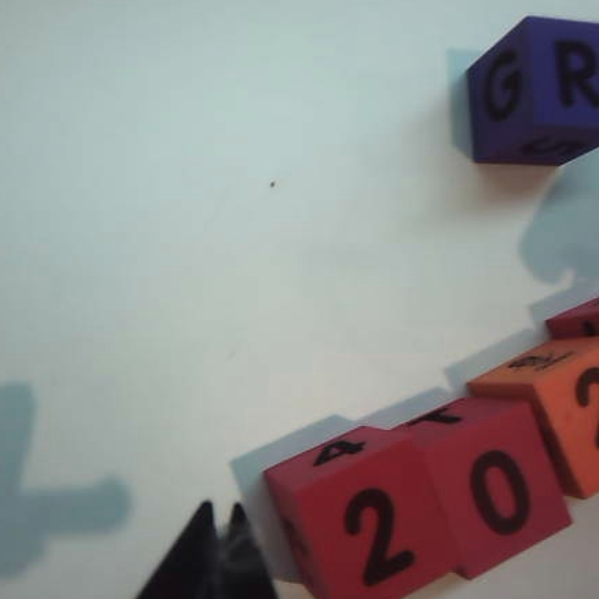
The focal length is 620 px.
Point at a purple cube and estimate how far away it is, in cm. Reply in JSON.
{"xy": [548, 94], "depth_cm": 27.3}
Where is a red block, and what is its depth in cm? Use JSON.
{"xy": [493, 478], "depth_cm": 24.1}
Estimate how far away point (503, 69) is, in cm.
29.2
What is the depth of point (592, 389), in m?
0.257
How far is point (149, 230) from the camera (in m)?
0.271
